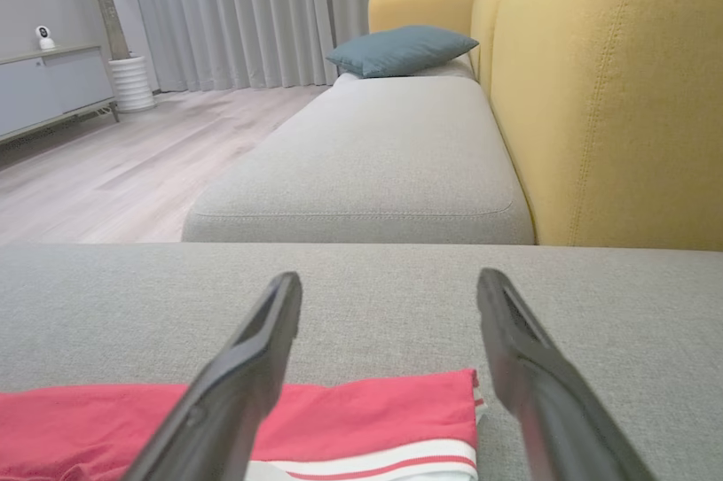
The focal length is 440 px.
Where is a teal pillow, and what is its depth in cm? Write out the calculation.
Pixel: (391, 53)
Edges: (336, 65), (470, 37)
Size in pixels = sqrt((470 - 336)^2 + (65 - 37)^2) = 137 px
Physical size ≈ 54.1 cm
Depth = focal length * physical size / size in pixels = 440 * 54.1 / 137 = 173.8 cm
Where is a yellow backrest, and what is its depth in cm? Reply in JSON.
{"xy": [687, 40], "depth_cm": 43.3}
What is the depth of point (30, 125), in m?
2.305
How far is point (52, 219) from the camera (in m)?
1.561
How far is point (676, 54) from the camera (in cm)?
44.0
